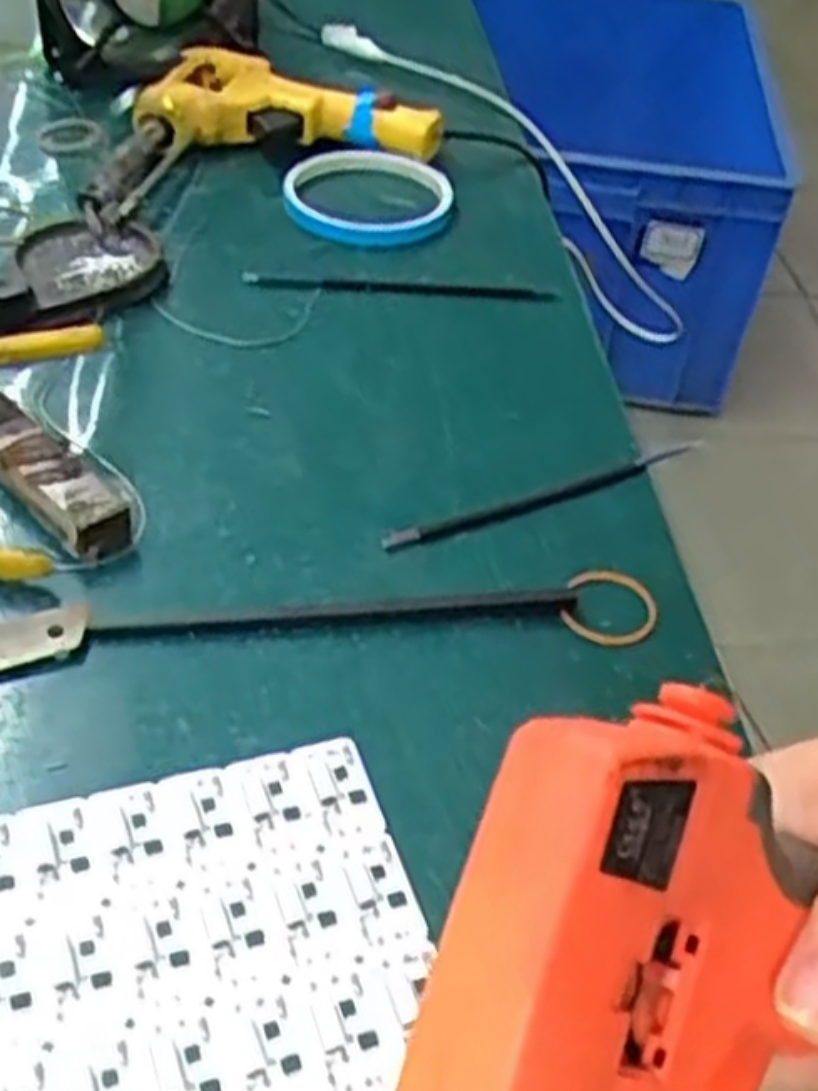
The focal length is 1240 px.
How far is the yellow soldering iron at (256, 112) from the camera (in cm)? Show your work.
Opposite edges: (79, 197), (441, 114)
True span parallel to the image plane ~ 19.1 cm
Span in pixels = sqrt((441 - 79)**2 + (197 - 114)**2) = 371 px
Distance from the camera = focal length * true span / span in pixels = 1240 * 19.1 / 371 = 63.8 cm
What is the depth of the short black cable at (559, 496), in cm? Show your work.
Opposite edges: (382, 544), (694, 449)
True span parallel to the image plane ~ 12.6 cm
Span in pixels = sqrt((694 - 382)**2 + (544 - 449)**2) = 326 px
Distance from the camera = focal length * true span / span in pixels = 1240 * 12.6 / 326 = 47.9 cm
